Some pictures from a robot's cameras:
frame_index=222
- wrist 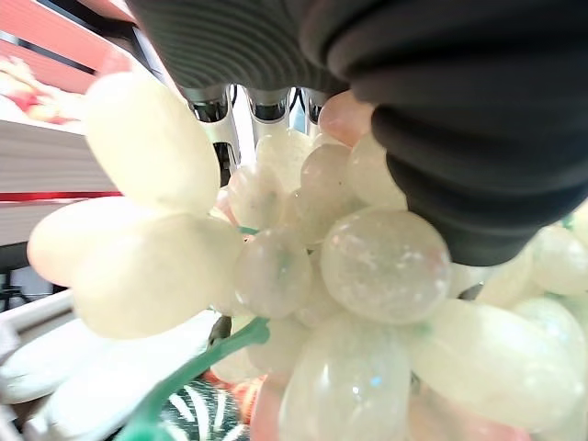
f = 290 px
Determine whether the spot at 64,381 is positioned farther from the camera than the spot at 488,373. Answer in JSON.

{"estimate": true}

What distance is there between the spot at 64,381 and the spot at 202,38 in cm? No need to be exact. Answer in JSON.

{"estimate_cm": 34}

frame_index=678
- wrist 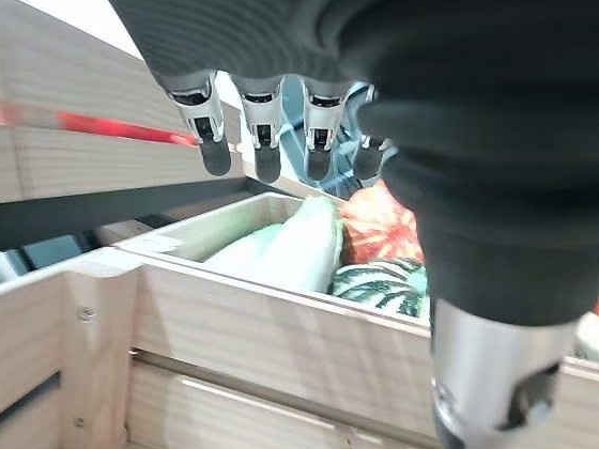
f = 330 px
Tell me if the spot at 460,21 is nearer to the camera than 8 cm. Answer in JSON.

{"estimate": true}

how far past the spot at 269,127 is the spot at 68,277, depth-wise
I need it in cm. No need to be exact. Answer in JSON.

{"estimate_cm": 3}

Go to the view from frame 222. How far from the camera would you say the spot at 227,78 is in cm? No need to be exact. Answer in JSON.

{"estimate_cm": 8}

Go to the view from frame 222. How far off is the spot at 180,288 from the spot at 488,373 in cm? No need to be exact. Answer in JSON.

{"estimate_cm": 7}

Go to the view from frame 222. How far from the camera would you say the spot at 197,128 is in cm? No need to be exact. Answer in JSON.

{"estimate_cm": 7}

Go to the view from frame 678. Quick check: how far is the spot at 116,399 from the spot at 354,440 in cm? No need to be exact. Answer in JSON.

{"estimate_cm": 17}

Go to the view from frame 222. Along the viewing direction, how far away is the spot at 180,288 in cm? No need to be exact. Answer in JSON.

{"estimate_cm": 7}

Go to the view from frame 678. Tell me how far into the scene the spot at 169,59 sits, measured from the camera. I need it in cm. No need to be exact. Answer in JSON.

{"estimate_cm": 9}

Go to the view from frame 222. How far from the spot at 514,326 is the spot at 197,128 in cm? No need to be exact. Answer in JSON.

{"estimate_cm": 9}

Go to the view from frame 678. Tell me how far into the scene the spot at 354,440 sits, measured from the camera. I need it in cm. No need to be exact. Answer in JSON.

{"estimate_cm": 21}

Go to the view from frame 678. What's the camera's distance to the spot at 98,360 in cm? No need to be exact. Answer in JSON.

{"estimate_cm": 20}

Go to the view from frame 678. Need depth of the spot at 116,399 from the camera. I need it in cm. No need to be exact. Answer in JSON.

{"estimate_cm": 23}

